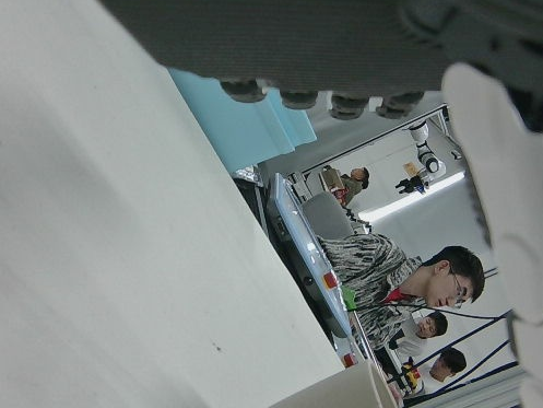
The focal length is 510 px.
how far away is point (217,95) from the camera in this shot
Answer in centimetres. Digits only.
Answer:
59.8
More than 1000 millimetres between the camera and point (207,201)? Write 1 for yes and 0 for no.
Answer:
0
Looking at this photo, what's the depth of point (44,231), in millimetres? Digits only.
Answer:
239
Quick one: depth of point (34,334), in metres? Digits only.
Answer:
0.204
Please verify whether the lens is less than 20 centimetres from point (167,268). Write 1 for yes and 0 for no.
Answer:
0
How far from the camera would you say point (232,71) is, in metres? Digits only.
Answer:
0.095
